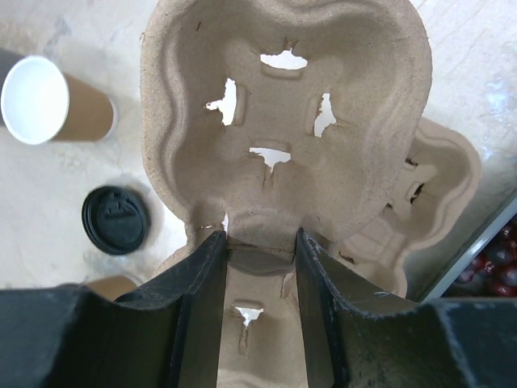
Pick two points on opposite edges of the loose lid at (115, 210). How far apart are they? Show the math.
Physical span ≈ 8.8 cm
Edges: (115, 186), (115, 255)
Apparent span = 255 - 186 = 69 px
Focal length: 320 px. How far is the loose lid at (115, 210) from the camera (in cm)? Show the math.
Distance = focal length · physical span / apparent span = 320 · 8.8 / 69 = 40.8 cm
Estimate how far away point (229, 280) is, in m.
0.158
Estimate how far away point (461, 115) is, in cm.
30.8
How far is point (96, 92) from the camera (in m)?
0.373
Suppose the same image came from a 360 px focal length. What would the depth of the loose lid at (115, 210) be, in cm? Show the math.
Distance = focal length · physical span / apparent span = 360 · 8.8 / 69 = 45.9 cm
